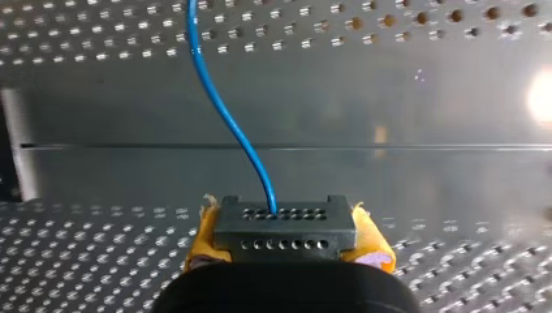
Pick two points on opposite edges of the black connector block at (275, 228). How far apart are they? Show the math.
True size ≈ 4.0 cm
Edges: (215, 228), (354, 228)
Apparent size = 354 - 215 = 139 px
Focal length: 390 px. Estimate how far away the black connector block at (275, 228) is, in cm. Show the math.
Distance = focal length * true size / apparent size = 390 * 4.0 / 139 = 11.2 cm
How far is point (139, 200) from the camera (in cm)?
32.2
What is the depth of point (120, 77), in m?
0.301
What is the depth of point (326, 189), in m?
0.281
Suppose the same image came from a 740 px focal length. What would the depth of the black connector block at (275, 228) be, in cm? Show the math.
Distance = focal length * true size / apparent size = 740 * 4.0 / 139 = 21.3 cm
